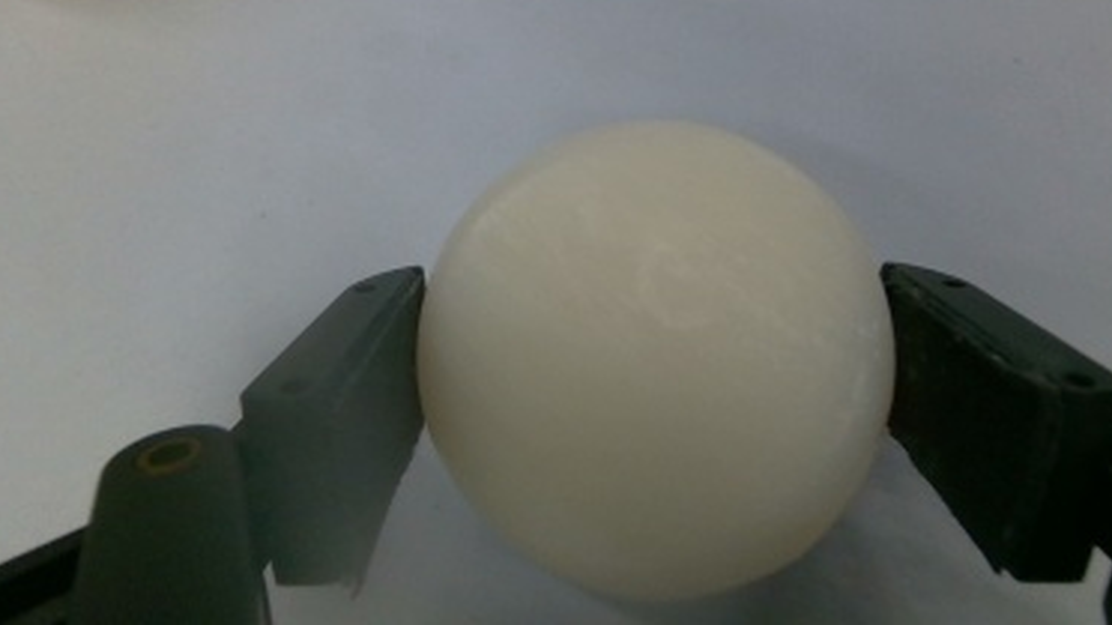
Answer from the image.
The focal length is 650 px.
> For my lab report, what is the width of the smooth white ball, in millimeters? No need to be exact.
56
> how far away is the smooth white ball from the camera in this shot
I need it in millimeters. No need to be exact.
73
